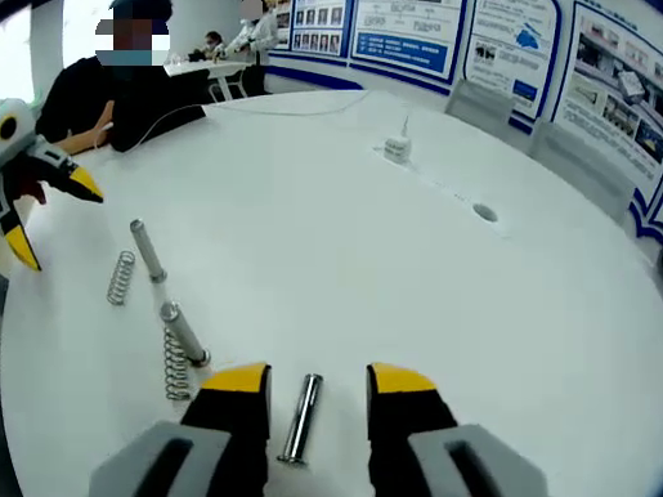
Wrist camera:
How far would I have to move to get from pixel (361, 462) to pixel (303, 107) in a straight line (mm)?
697 millimeters.
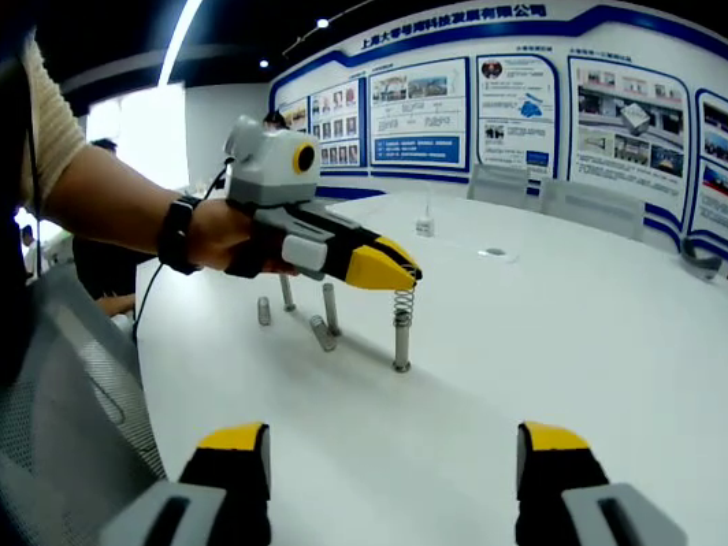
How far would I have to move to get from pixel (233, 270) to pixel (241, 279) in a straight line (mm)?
223 millimeters.
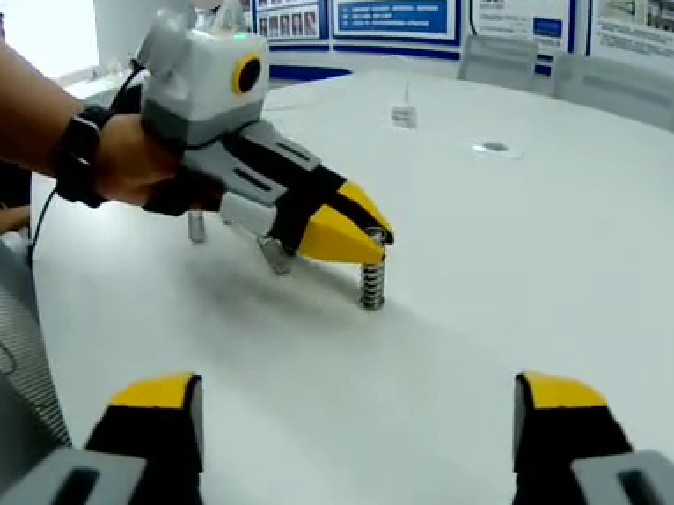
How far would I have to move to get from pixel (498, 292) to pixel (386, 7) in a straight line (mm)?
2670 millimeters.
